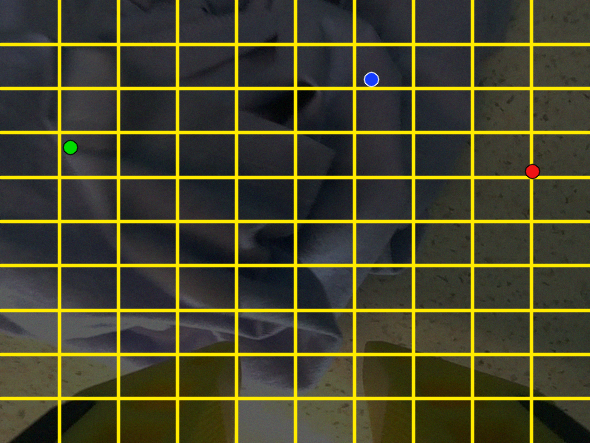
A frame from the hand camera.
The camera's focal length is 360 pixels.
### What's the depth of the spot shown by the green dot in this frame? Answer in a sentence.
The spot shown by the green dot appears at a camera distance of 118 mm.

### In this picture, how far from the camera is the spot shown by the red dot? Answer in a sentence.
The distance between the lens and the spot shown by the red dot is 168 mm.

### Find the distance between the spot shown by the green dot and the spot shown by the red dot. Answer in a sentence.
The 3D distance between the spot shown by the green dot and the spot shown by the red dot comes to 192 mm.

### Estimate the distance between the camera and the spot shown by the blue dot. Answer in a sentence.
The camera sees the spot shown by the blue dot at a depth of 137 mm.

